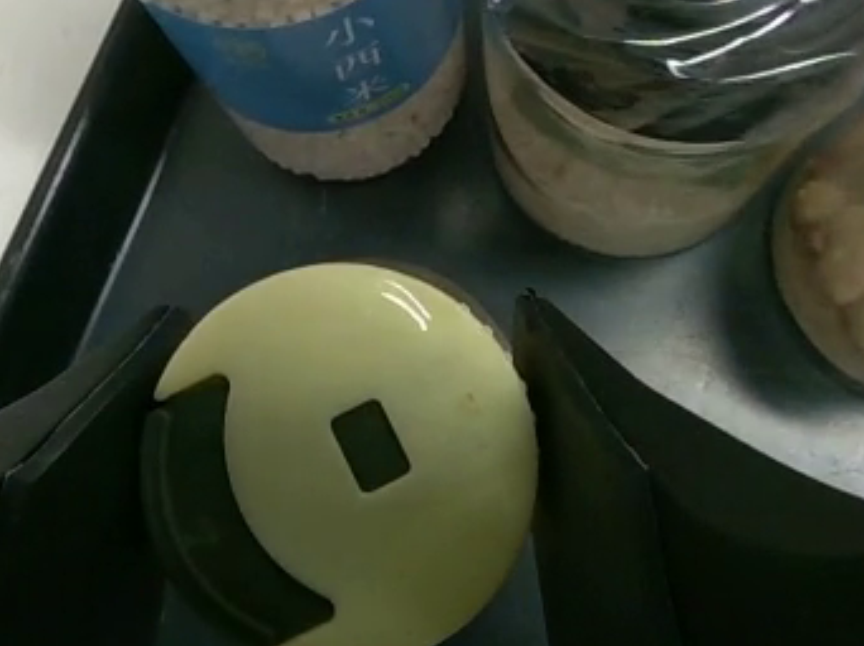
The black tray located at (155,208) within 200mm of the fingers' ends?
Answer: yes
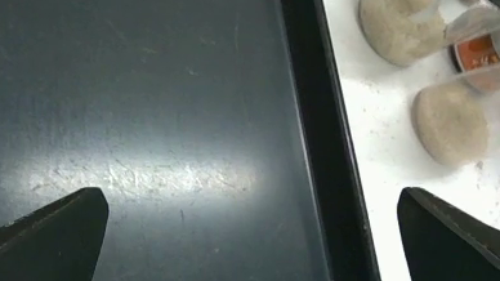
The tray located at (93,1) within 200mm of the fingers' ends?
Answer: yes
